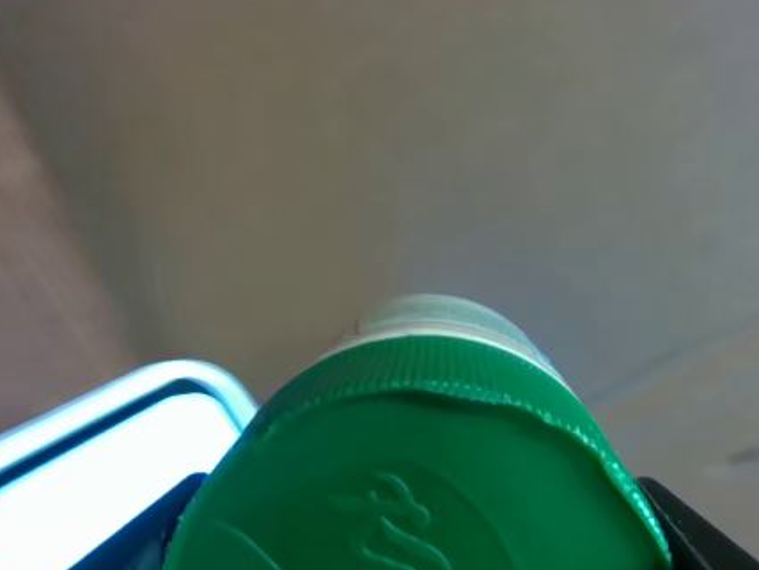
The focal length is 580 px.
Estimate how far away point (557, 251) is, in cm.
23.3
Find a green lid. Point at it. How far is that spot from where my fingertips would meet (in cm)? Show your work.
Where the fingertips would meet: pixel (435, 507), depth ≈ 9.5 cm
Green lid: pixel (419, 492), depth ≈ 6.9 cm
Ahead = object depth - fingertip depth = 6.9 - 9.5 = -2.6 cm
Right of the fingertips ≈ -0.2 cm
Down from the fingertips ≈ -1.1 cm
Distance = √(ahead² + right² + down²) = √((-2.6)² + (-0.2)² + (-1.1)²) = 2.8 cm
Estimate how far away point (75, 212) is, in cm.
31.1
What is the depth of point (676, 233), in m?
0.216
